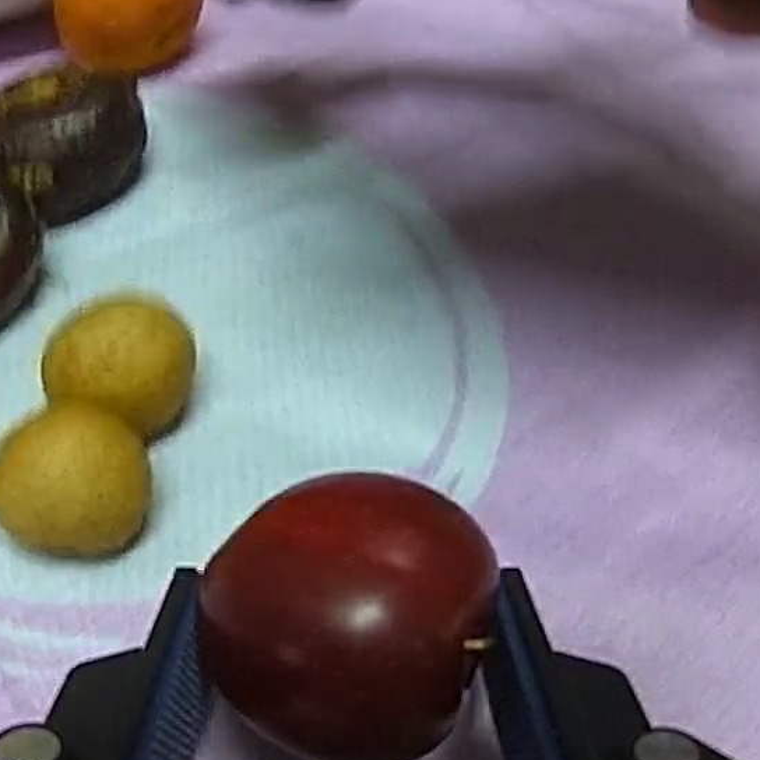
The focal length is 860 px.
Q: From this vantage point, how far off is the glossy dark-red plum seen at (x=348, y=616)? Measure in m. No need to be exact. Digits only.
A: 0.10
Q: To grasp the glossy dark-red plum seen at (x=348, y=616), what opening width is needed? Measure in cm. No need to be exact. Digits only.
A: 4
